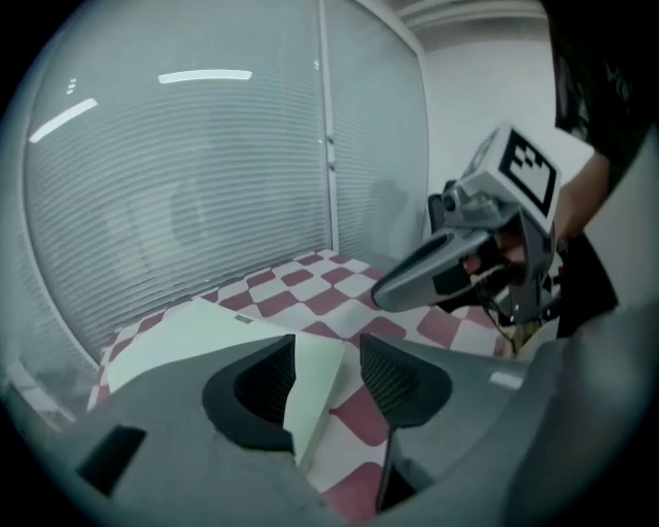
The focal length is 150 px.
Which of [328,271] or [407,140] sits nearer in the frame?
[328,271]

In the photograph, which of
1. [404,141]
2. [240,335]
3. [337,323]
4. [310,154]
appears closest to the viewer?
[240,335]

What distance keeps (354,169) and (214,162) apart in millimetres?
558

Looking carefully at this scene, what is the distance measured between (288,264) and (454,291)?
19.31 inches

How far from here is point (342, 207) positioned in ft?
2.209

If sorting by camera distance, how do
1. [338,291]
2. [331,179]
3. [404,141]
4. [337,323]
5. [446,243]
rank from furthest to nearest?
[404,141] → [331,179] → [338,291] → [337,323] → [446,243]

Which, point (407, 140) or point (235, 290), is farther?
point (407, 140)

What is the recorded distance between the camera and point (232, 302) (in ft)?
1.131

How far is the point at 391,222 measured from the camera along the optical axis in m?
0.972

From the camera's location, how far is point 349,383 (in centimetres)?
17.3

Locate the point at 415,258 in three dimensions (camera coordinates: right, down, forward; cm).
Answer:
(9.0, -0.2, 15.4)

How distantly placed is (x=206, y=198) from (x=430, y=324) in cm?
62.0

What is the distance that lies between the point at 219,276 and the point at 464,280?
56.8 centimetres

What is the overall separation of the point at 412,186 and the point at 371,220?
0.556 meters

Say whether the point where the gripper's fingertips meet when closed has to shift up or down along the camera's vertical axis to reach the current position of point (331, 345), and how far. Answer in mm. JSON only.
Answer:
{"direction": "down", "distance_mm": 48}

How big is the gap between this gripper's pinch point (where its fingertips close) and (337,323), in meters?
0.176

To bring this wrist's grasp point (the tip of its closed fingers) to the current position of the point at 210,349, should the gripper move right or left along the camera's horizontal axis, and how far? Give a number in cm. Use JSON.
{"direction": "left", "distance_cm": 17.1}

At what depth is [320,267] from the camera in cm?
48.6

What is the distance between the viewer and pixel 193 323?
203mm

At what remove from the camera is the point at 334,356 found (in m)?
0.158

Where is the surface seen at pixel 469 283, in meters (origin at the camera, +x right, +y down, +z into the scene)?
(0.097, 0.016, 0.087)

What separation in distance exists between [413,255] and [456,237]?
0.171 ft

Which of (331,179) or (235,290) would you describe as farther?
(331,179)

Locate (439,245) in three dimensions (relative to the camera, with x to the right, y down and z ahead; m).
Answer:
(0.109, -0.015, 0.138)

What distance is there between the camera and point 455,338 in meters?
0.207

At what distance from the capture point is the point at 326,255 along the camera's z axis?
563mm

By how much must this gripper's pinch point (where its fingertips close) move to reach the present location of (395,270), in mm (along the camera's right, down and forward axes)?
(57, -44, 38)
